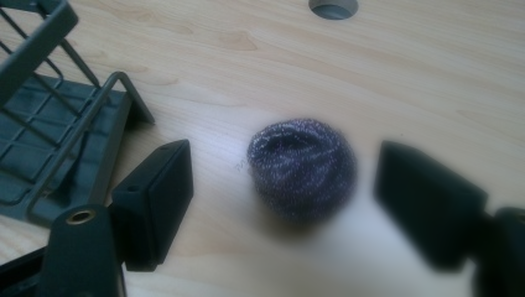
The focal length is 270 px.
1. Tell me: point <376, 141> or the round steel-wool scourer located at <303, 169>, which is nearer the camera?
the round steel-wool scourer located at <303, 169>
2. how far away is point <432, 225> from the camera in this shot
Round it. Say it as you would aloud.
eight centimetres
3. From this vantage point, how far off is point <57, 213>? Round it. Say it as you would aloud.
sixteen centimetres
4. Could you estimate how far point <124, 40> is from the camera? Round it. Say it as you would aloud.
twenty-five centimetres
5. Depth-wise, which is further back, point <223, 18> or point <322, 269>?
point <223, 18>
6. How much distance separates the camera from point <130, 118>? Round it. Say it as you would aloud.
twenty-one centimetres
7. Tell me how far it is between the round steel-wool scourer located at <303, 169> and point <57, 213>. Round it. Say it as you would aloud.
fifteen centimetres
